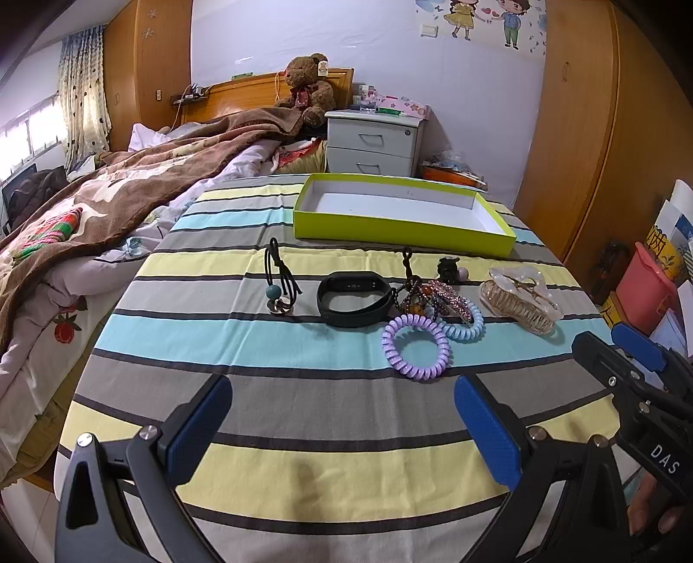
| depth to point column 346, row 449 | 140 millimetres. |
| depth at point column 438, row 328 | 197 millimetres. |
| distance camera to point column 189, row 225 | 327 millimetres. |
